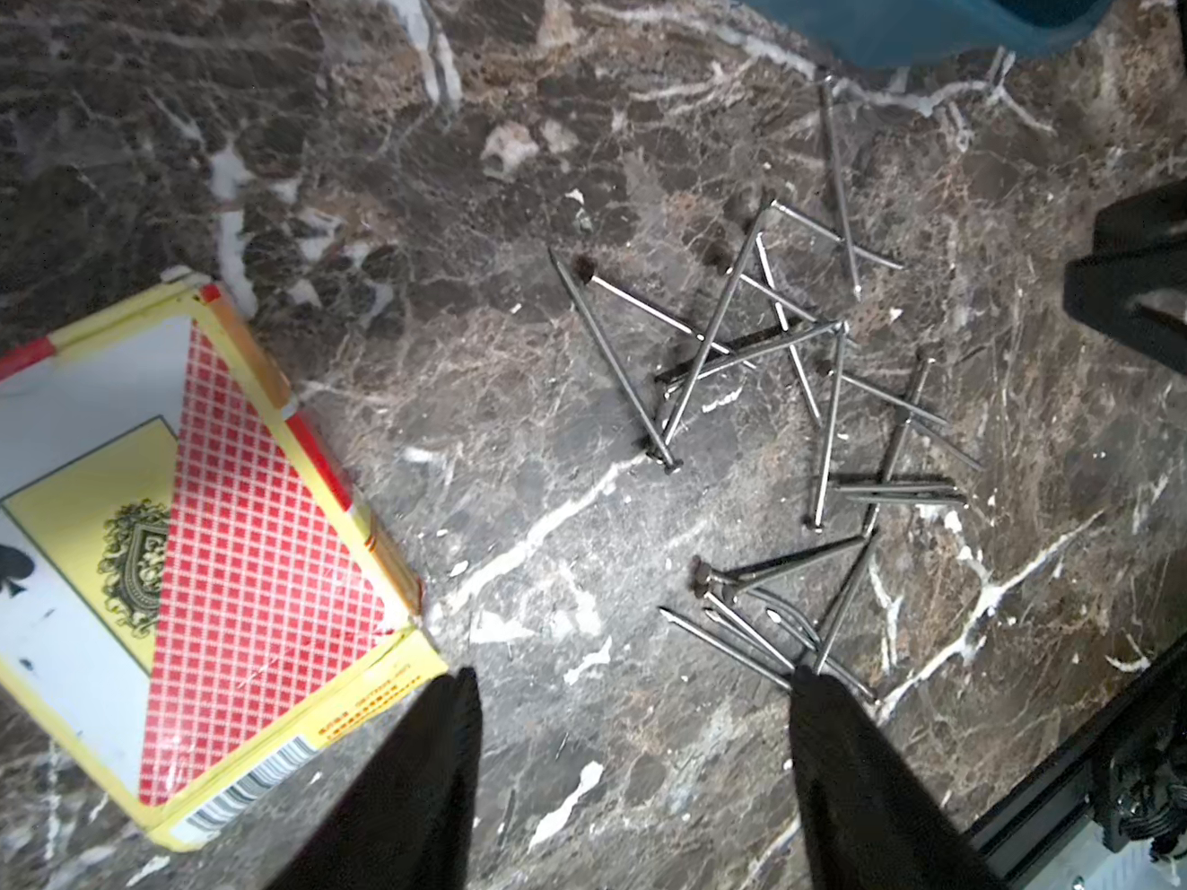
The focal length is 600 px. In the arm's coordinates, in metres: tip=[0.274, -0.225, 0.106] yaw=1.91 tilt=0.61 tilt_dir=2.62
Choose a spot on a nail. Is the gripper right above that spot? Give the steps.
Nail: pixel (591, 324)
Spot straight below the gripper: (491, 519)
Offset right in the picture ≈ 0.030 m
Offset up in the picture ≈ 0.053 m
Picture right, in the arm's axes = (cos(yaw), sin(yaw)) = (cos(1.91), sin(1.91)) = (-0.333, 0.943)
Picture up, in the arm's axes = (-sin(yaw), cos(yaw)) = (-0.943, -0.333)
Move = offset right × picture right + offset up × picture up = 0.030 × (-0.333, 0.943) + 0.053 × (-0.943, -0.333) = (-0.060, 0.011) m
Target = tip + move = (0.274, -0.225) + (-0.060, 0.011) = (0.214, -0.214) m
Distance to move = √((-0.060)² + 0.011²) = 0.061 m
Lined up (within 0.02 m)? 0.061 ≥ 0.02, so no
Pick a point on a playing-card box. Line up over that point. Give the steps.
Playing-card box: pixel (107, 503)
Spot straight below the gripper: (491, 519)
Offset right in the picture ≈ -0.082 m
Offset up in the picture ≈ 0.021 m
Picture right, in the arm's axes = (cos(yaw), sin(yaw)) = (cos(1.91), sin(1.91)) = (-0.333, 0.943)
Picture up, in the arm's axes = (-sin(yaw), cos(yaw)) = (-0.943, -0.333)
Move = offset right × picture right + offset up × picture up = -0.082 × (-0.333, 0.943) + 0.021 × (-0.943, -0.333) = (0.008, -0.084) m
Target = tip + move = (0.274, -0.225) + (0.008, -0.084) = (0.282, -0.309) m
Distance to move = √(0.008² + (-0.084)²) = 0.084 m
Already lined up (within 0.02 m)? 0.084 ≥ 0.02, so no
